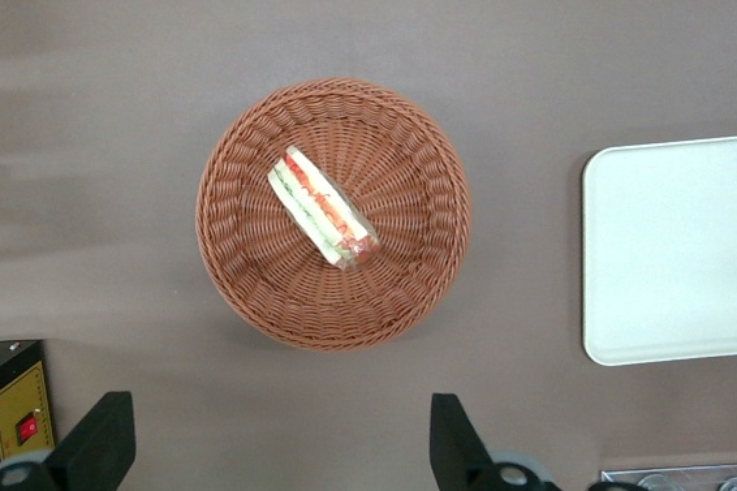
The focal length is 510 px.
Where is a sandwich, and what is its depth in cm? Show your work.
Pixel: (320, 209)
Edge pixels: (298, 225), (340, 190)
Apparent span = √((340 − 298)² + (225 − 190)²) = 55 px
Actual span ≈ 5.3 cm
Depth = focal length × actual span / apparent span = 510 × 5.3 / 55 = 49.1 cm
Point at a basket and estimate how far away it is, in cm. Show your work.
Pixel: (246, 278)
Edge pixels: (195, 214), (470, 214)
Apparent span = 470 − 195 = 275 px
Actual span ≈ 29.2 cm
Depth = focal length × actual span / apparent span = 510 × 29.2 / 275 = 54.2 cm
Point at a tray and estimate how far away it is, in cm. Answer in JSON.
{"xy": [667, 252], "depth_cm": 60.1}
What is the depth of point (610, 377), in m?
0.627
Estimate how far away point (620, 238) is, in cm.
59.8
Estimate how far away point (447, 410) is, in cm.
13.2
